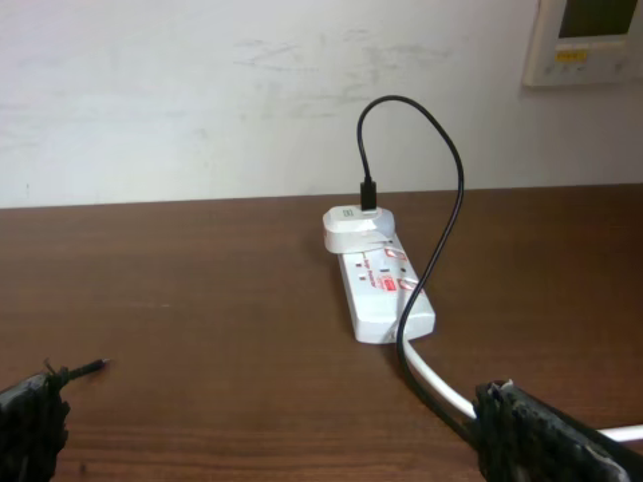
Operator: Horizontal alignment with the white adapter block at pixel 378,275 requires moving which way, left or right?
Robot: right
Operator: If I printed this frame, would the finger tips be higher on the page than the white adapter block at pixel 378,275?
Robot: no
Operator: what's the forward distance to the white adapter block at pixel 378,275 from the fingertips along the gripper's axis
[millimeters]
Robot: 273
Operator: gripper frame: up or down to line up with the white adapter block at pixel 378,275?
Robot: down
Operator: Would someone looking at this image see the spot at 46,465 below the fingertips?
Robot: yes
